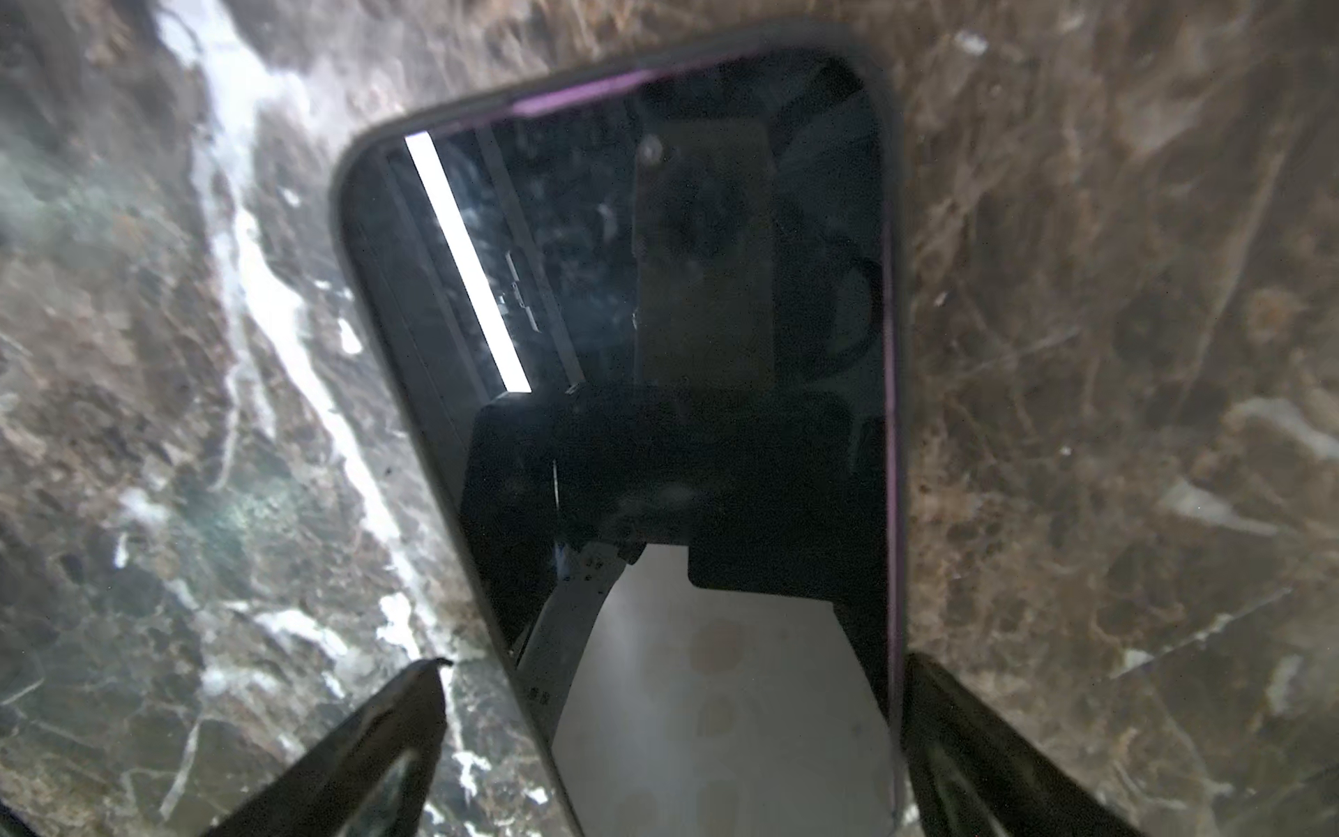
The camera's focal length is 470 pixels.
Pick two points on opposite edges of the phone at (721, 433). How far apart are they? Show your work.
Real size ≈ 8.6 cm
Edges: (418, 446), (900, 426)
Size in pixels = √((900 − 418)² + (446 − 426)²) = 482 px
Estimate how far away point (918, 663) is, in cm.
8.7
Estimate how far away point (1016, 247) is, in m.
0.07
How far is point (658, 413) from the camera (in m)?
0.08
